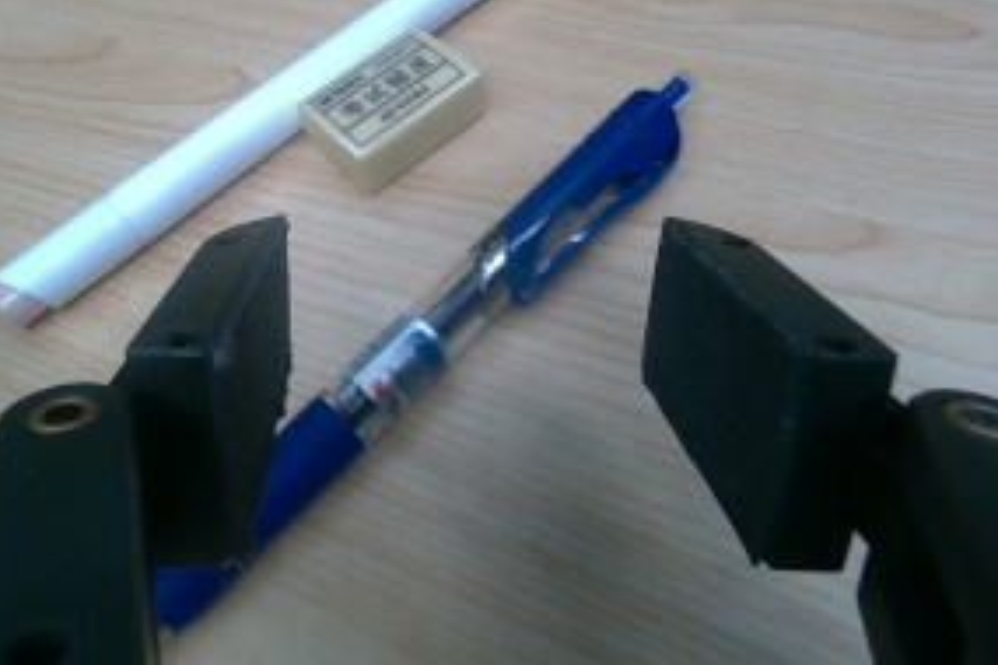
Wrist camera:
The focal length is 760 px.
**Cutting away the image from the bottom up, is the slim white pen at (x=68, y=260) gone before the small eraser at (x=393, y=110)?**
Yes.

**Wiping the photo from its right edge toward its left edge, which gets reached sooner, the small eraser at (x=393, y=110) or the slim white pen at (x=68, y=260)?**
The small eraser.

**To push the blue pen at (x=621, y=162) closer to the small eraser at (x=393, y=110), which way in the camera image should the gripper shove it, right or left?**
Left.

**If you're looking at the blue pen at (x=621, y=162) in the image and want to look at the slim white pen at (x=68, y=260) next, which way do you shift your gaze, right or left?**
Left.

